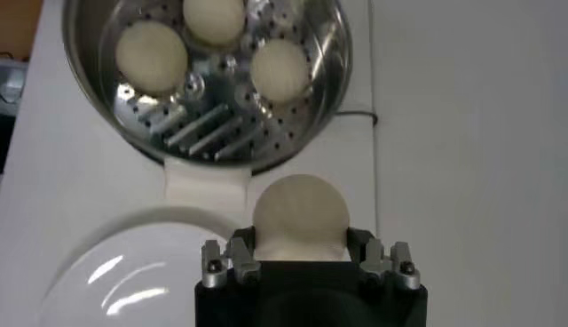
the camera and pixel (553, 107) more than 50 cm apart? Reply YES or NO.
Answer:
YES
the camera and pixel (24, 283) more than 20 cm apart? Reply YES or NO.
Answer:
YES
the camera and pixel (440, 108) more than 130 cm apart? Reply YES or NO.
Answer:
NO
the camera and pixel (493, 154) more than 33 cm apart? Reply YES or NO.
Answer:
YES
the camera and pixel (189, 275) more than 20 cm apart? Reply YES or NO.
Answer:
YES
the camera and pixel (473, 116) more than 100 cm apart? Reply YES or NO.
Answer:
NO
